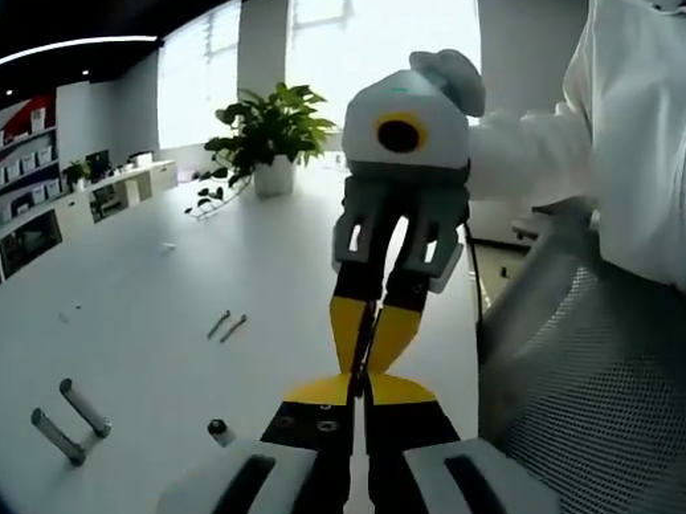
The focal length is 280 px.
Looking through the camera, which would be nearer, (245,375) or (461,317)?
(245,375)

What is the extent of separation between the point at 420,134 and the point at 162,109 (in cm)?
452.7

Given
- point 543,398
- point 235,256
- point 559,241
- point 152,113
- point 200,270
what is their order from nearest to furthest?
point 543,398
point 559,241
point 200,270
point 235,256
point 152,113

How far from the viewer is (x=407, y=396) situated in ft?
0.286

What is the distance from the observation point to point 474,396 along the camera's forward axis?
0.217 m

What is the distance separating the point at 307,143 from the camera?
0.795 m

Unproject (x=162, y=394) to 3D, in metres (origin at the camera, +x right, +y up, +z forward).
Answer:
(-0.183, -0.138, 0.215)

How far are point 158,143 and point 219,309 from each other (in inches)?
172.17

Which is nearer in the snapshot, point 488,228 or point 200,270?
point 200,270

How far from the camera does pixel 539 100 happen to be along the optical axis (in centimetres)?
158.8

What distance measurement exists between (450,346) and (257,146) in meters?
0.719

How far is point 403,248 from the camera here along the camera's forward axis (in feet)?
0.534

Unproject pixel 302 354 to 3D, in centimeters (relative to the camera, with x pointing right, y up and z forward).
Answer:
(-4.2, -10.1, 27.9)

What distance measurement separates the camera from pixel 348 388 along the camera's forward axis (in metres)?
0.098

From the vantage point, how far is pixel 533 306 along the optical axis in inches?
9.40

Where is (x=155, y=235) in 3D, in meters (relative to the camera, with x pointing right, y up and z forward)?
(-0.470, 0.052, 0.590)

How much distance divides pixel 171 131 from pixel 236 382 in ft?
13.836

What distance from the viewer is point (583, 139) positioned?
201 millimetres

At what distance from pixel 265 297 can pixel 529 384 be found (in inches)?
13.06

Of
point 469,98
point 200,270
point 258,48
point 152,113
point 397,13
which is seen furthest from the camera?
point 152,113

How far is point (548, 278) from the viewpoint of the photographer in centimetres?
22.6

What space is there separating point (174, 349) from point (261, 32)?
10.173 feet

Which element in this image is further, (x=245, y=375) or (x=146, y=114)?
(x=146, y=114)
